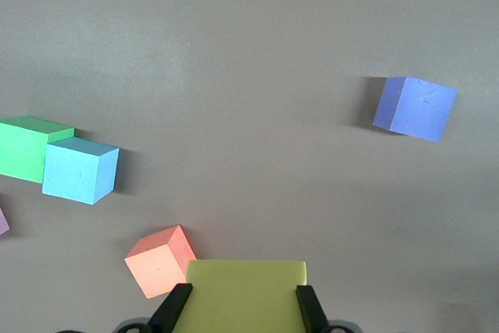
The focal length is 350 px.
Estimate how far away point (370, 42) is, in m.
0.416
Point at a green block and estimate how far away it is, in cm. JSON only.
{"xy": [22, 147], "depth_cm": 38.2}
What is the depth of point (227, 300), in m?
0.152
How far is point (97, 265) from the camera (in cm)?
49.0
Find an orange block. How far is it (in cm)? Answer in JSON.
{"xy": [160, 260], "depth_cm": 42.3}
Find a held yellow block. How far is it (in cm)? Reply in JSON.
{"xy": [245, 309], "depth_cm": 14.7}
